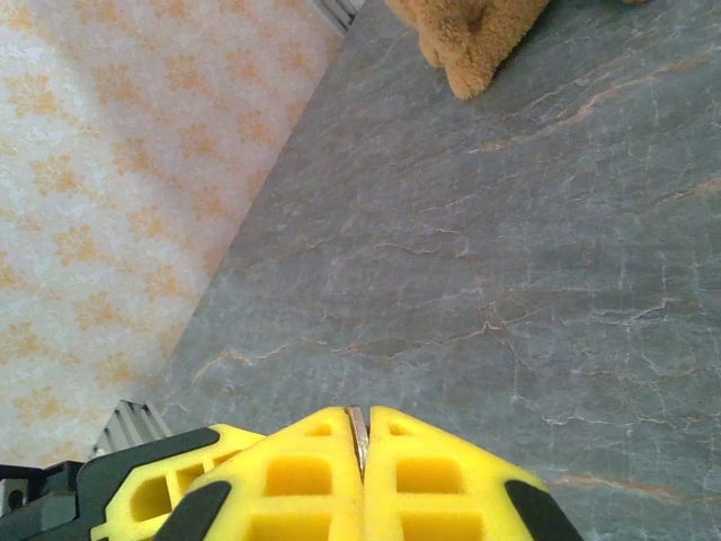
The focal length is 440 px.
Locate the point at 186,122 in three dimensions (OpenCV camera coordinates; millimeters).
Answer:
(-263, -213, 644)

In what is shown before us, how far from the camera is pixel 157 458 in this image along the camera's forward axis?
132 mm

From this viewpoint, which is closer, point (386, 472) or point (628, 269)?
point (386, 472)

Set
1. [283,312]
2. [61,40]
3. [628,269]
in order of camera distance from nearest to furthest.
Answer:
1. [628,269]
2. [283,312]
3. [61,40]

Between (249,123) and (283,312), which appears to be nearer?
(283,312)

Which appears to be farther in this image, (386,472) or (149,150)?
(149,150)

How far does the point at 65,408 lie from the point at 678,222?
0.730 m

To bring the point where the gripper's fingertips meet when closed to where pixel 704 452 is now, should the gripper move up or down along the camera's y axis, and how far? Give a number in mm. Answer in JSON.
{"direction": "down", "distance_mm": 50}

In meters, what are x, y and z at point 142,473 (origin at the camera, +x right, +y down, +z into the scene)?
(-0.066, 0.061, 0.129)

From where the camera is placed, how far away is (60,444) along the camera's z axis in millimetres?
609

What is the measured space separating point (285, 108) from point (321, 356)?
0.494m

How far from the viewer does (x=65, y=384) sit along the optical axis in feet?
1.976

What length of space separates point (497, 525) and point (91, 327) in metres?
0.686

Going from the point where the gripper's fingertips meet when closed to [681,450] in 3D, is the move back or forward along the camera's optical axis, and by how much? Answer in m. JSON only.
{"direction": "forward", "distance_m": 0.113}

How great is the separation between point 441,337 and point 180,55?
56.2 centimetres

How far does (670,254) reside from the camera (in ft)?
0.806

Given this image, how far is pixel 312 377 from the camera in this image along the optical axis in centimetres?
39.7

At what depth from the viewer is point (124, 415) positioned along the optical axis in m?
0.625

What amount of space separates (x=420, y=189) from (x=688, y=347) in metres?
0.248

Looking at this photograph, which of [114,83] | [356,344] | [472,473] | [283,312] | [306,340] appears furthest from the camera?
[114,83]

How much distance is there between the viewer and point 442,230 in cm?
37.1

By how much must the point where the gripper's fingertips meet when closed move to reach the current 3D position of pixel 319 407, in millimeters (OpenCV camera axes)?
(-39, 85, 282)

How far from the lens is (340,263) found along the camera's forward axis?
44.3 cm

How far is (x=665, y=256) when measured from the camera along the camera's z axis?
0.811 feet

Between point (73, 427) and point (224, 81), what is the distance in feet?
1.804

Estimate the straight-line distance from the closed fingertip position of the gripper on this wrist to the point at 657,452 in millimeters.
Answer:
192

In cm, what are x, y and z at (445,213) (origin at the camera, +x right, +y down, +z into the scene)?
(6.9, -4.5, 37.7)
